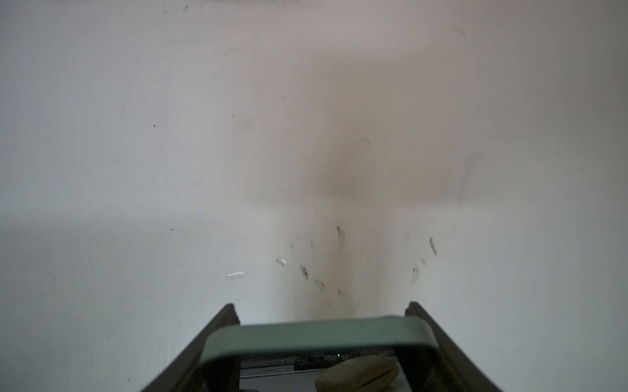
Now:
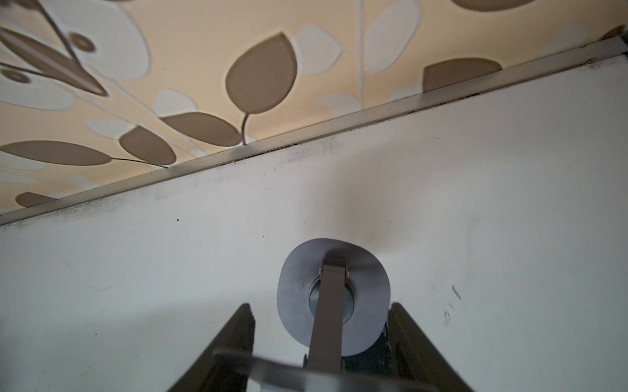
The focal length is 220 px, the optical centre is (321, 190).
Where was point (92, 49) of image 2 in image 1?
out of view
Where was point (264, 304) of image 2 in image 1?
[147, 236]
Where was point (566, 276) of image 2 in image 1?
[551, 240]
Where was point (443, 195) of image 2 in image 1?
[447, 118]
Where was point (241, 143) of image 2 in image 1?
out of view
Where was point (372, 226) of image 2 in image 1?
[343, 142]
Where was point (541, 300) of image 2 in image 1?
[519, 264]
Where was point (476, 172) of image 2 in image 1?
[496, 96]
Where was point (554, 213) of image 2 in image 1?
[562, 168]
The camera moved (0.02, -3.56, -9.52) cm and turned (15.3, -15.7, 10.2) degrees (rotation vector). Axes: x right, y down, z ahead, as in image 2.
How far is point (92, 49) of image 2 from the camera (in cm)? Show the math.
Same point in image 1: out of view, so can't triangulate
Depth ≈ 19.9 cm
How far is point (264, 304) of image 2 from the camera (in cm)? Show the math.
Same point in image 1: (147, 236)
Lens distortion: small
Without the rotation = (147, 236) rotated by (-15.3, 15.7, -10.2) degrees = (232, 314)
Shift in x = 232 − 264 = -32 px
Pixels from centre = 232 − 321 = -89 px
Depth = (focal length × move right − pixels from centre × move ahead) ÷ shift = (220 × 0.02 − (-89) × (-9.52)) ÷ (-32) = (4.4 − 847.28) ÷ (-32) = -842.88 ÷ (-32) = 26.3 cm
